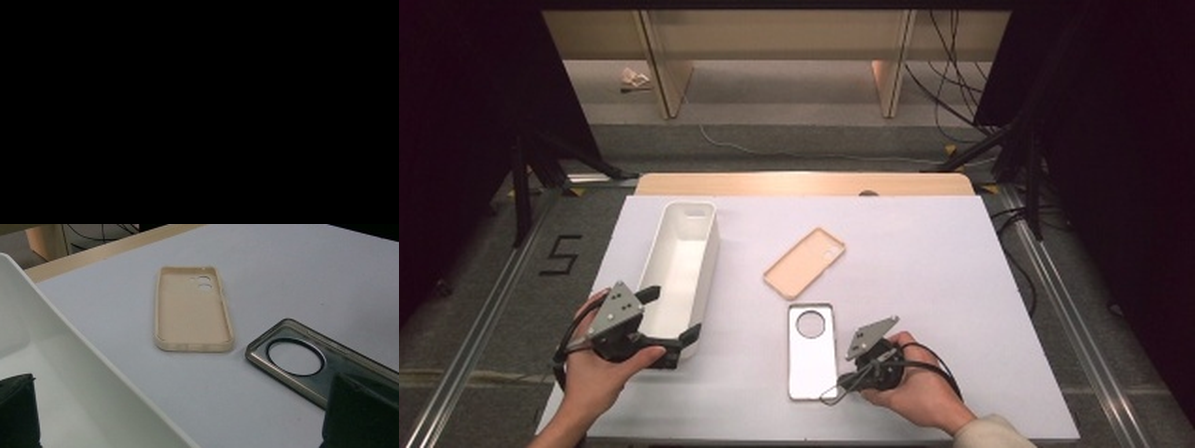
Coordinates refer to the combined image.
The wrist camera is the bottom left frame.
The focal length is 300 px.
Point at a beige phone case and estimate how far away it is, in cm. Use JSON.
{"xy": [193, 308], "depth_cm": 35.7}
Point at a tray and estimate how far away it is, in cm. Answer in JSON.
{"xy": [93, 362], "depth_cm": 17.1}
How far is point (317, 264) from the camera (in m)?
0.440
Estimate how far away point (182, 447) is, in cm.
12.5
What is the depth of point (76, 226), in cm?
218.1
